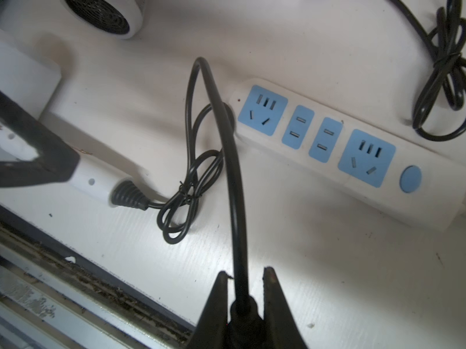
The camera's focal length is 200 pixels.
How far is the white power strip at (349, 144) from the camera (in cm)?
15.6
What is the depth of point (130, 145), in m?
0.210
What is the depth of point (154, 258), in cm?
19.4
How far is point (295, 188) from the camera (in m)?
0.185
